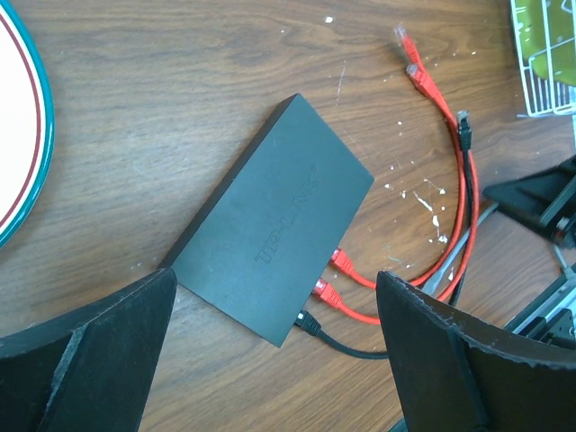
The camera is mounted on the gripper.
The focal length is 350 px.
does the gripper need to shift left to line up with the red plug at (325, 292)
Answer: No
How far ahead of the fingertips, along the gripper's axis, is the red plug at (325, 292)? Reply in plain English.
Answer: 6.4 centimeters.
